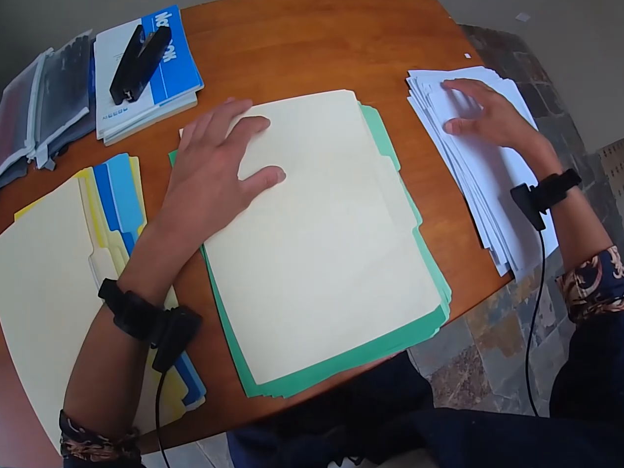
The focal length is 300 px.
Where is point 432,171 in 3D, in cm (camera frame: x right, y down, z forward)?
(16.0, -8.6, 37.8)

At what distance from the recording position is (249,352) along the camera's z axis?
0.288 m

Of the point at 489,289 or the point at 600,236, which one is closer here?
the point at 600,236

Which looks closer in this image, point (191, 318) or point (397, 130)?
point (191, 318)

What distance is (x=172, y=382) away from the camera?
0.887 ft

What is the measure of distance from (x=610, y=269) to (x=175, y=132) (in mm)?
548

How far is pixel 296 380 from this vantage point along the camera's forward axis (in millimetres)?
290

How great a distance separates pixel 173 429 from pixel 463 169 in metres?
0.496

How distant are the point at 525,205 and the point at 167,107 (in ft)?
1.580

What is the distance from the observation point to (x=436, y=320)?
31.4 cm

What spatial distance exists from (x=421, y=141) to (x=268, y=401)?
14.87 inches

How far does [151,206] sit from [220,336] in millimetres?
160

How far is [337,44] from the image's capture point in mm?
400

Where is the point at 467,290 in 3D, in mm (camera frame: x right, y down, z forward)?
(199, 74, 350)

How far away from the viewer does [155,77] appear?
31.3 cm

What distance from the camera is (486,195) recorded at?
375 millimetres

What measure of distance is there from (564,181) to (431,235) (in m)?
0.194

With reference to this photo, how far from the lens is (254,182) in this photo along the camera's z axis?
30.3cm

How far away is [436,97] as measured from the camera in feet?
1.308

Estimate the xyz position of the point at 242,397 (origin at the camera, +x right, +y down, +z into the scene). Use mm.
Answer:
(-80, 169, 280)
